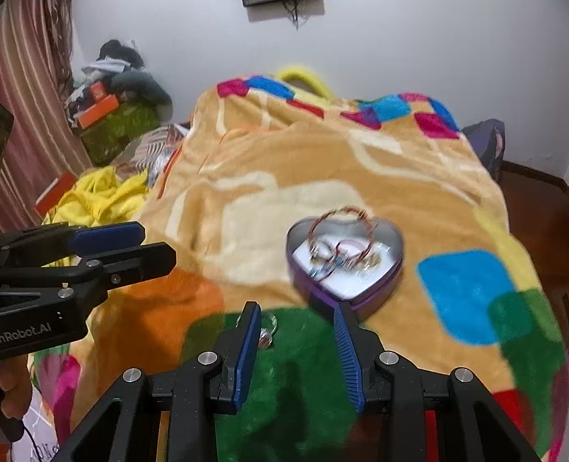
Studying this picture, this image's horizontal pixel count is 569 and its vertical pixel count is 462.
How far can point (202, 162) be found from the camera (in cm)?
53.9

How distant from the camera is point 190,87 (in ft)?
4.69

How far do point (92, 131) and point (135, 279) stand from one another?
1753 millimetres

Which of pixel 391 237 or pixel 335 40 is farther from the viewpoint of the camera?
pixel 335 40

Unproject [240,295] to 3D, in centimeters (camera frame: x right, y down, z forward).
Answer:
(-3.8, 5.6, 21.4)

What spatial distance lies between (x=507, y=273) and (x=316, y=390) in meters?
0.21

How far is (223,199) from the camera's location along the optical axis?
0.32m

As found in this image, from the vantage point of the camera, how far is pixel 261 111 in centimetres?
57.4

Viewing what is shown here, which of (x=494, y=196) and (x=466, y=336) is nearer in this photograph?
(x=466, y=336)

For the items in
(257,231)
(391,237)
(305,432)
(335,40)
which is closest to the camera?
(305,432)

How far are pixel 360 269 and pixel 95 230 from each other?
0.20 meters

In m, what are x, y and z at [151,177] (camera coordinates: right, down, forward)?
(-0.387, -0.161, 0.658)

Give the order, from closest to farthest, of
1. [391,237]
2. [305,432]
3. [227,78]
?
[305,432]
[391,237]
[227,78]

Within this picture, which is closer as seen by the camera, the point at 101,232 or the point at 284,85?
the point at 101,232

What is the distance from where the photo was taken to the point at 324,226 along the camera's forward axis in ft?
0.76

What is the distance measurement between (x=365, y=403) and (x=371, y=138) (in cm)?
60.4

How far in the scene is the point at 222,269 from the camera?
23.5cm

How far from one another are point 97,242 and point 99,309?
8.9cm

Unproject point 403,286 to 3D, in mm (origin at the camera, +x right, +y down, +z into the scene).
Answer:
(101, 46, 196)

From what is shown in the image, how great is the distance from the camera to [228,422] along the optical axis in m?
0.13

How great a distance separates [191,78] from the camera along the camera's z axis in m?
1.38

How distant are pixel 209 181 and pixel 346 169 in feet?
0.63

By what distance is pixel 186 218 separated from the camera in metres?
0.30
